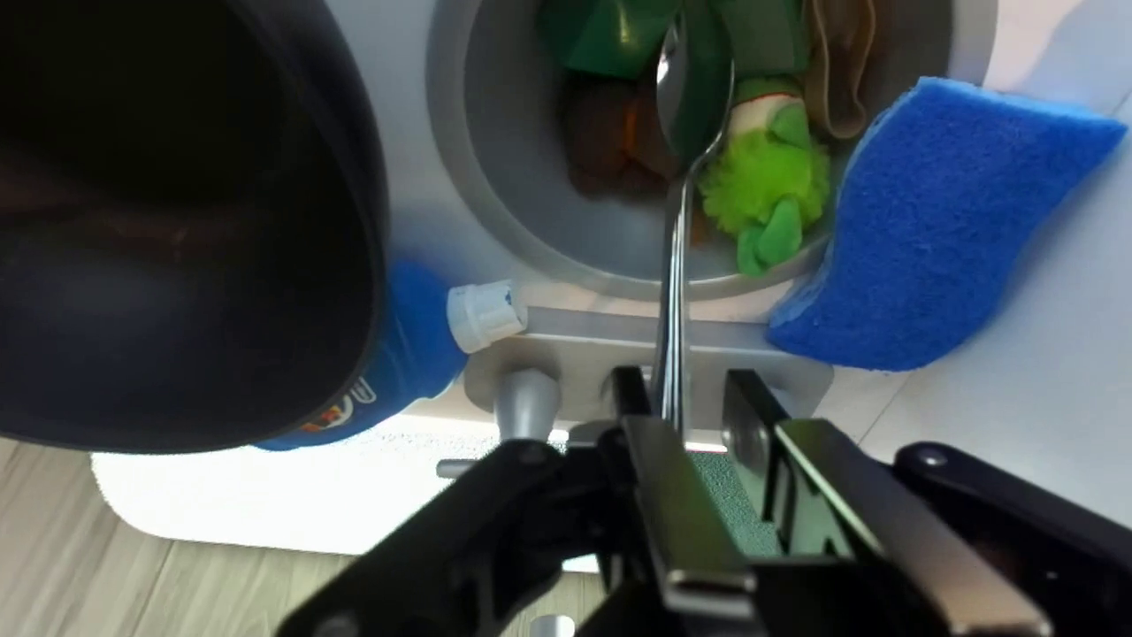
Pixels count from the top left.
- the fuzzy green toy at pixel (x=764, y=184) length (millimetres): 59
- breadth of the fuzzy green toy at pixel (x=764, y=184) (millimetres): 40
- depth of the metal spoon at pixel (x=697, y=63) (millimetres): 223
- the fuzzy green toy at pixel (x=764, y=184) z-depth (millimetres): 230
